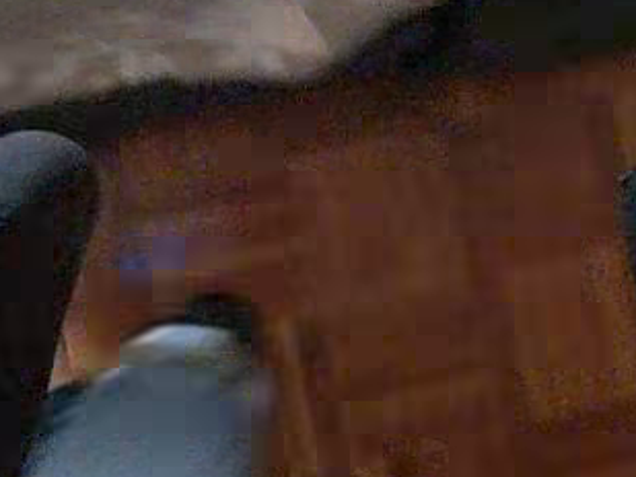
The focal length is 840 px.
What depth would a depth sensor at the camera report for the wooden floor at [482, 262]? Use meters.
Around 0.716 meters.

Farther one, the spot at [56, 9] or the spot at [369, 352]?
The spot at [369, 352].

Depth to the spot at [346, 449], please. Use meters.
Around 0.737 meters.

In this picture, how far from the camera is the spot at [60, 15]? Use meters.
Around 0.289 meters.

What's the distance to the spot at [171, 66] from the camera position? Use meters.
Around 0.389 meters.

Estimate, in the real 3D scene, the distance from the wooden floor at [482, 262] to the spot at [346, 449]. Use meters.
Around 0.197 meters.

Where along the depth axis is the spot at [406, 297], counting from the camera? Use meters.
Around 0.717 meters.

